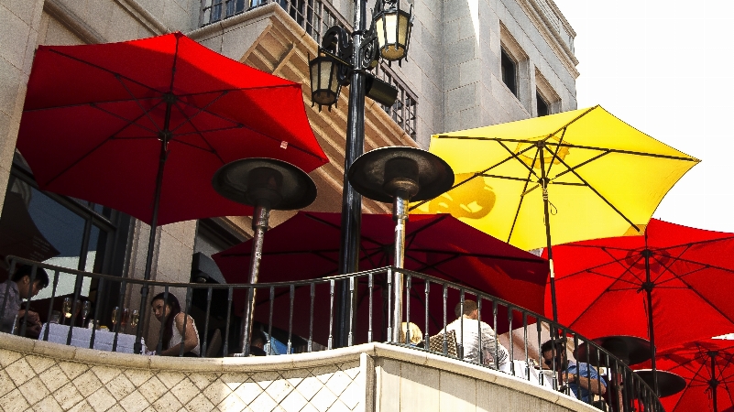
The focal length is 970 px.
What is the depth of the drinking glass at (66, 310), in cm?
935.9
